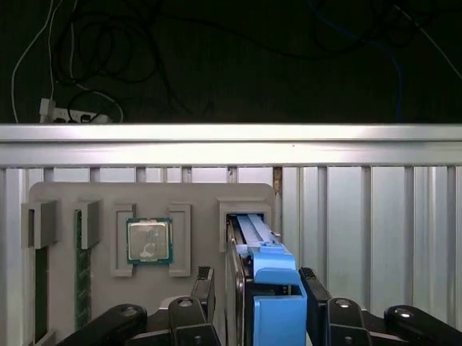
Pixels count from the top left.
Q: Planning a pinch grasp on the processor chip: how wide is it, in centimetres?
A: 3.5
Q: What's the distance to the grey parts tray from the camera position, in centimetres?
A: 26.5
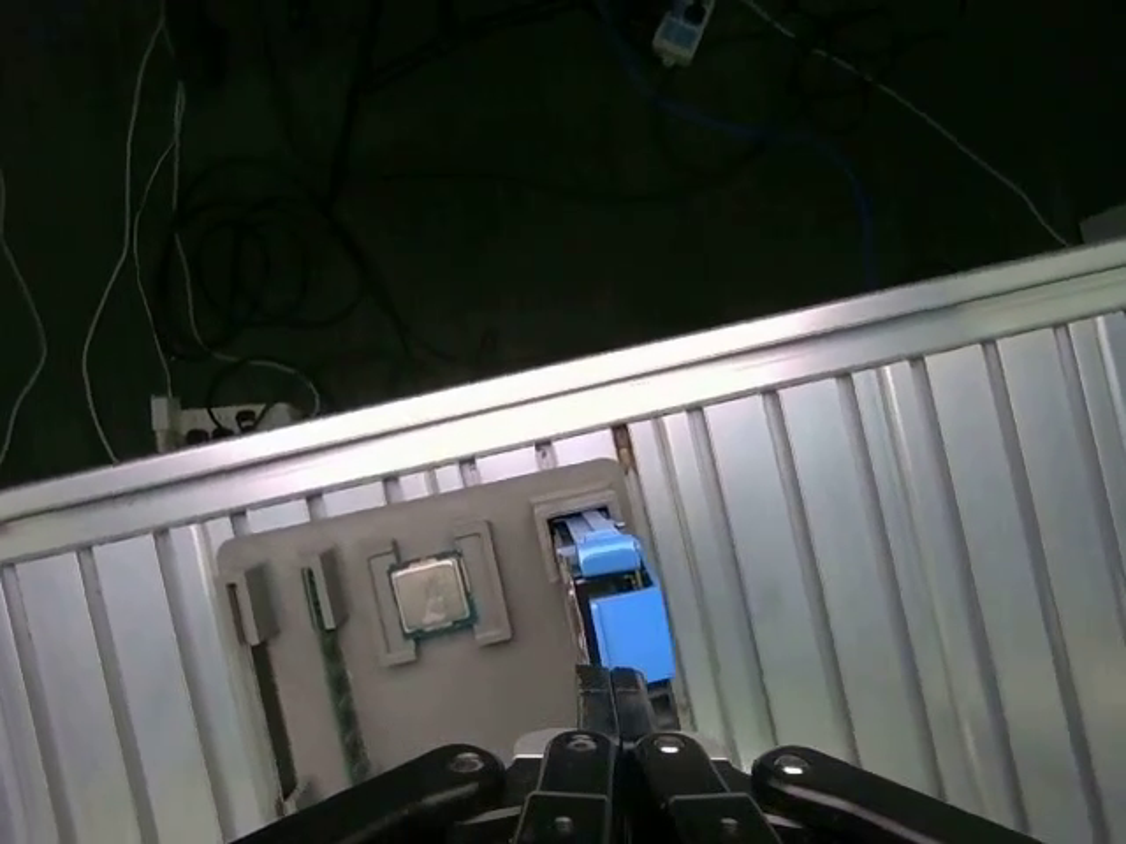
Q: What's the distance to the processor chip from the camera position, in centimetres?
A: 33.1
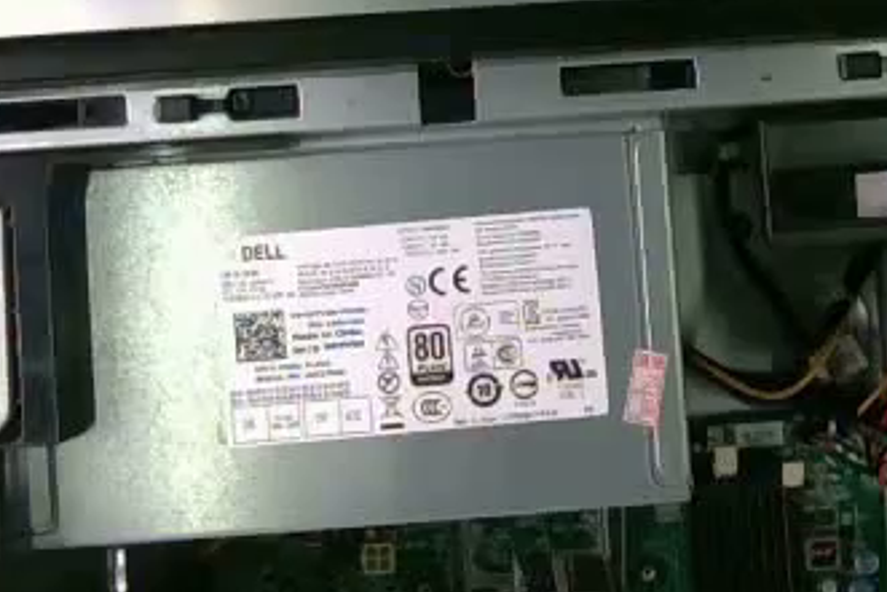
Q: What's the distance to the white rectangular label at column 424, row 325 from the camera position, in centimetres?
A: 21.5
